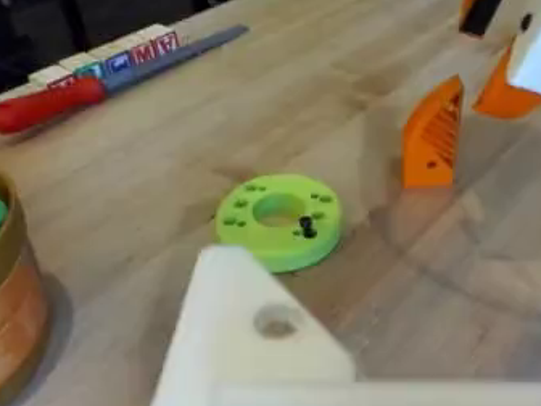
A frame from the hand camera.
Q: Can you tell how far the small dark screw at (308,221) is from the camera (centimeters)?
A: 39.9 cm.
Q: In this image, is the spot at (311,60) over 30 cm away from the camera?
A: Yes.
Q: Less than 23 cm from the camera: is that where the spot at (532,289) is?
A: No.
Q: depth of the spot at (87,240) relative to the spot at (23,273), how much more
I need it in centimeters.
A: 12.1 cm.
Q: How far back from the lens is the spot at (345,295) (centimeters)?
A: 37.9 cm.
